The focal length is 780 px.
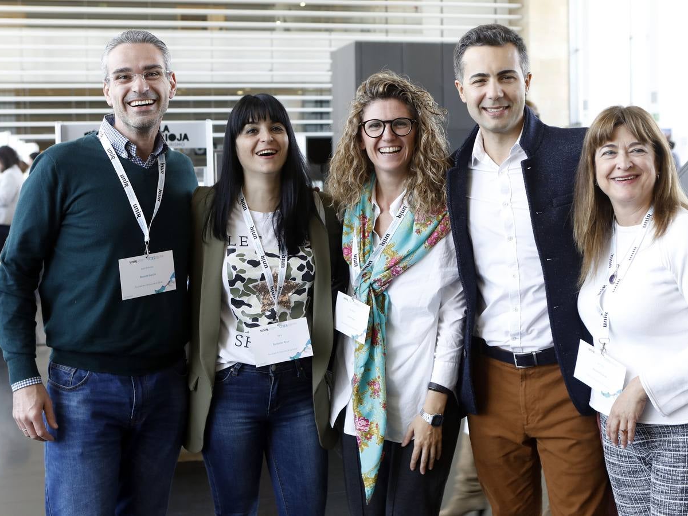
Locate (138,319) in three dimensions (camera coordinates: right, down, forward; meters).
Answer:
(-0.54, 0.16, 2.09)

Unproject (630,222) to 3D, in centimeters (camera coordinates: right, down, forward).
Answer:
(72, -9, 191)

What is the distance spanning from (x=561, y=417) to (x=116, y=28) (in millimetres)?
13141

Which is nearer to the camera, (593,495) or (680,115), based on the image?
(593,495)

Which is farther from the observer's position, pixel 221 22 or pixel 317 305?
pixel 221 22

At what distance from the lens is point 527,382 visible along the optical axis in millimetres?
2103

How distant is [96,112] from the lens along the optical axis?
13.5 metres

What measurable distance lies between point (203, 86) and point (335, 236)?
12.0m

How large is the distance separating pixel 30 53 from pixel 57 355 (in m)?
12.7

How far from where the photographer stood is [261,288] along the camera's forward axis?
2.16 m

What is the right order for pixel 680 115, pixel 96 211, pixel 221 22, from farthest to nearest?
pixel 221 22
pixel 680 115
pixel 96 211

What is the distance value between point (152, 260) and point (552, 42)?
13.3 m

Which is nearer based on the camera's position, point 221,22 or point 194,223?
point 194,223

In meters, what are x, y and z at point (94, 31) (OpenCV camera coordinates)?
(-4.24, -3.87, 13.52)

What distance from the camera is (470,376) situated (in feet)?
7.01

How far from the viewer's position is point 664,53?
1094 cm

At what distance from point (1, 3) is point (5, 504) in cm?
1177

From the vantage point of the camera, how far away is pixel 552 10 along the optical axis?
45.9 ft

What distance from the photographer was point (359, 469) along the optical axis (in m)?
2.13

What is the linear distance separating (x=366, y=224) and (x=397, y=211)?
0.31ft

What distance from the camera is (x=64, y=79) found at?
13.5 m

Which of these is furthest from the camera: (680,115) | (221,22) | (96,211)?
(221,22)

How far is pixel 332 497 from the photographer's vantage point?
362 cm
